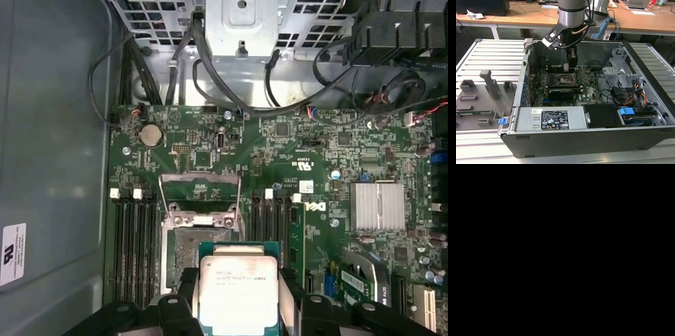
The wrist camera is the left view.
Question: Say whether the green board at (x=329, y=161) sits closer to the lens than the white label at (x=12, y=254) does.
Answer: No

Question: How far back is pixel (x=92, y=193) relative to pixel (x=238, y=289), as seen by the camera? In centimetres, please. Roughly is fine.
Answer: 8 cm

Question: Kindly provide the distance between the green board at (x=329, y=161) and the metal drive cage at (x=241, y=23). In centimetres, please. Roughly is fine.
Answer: 15 cm

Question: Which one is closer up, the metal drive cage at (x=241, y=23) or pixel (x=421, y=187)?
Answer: The metal drive cage at (x=241, y=23)

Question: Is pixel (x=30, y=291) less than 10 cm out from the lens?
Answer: No

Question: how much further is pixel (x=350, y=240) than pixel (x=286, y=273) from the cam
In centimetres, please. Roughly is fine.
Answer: 11 cm

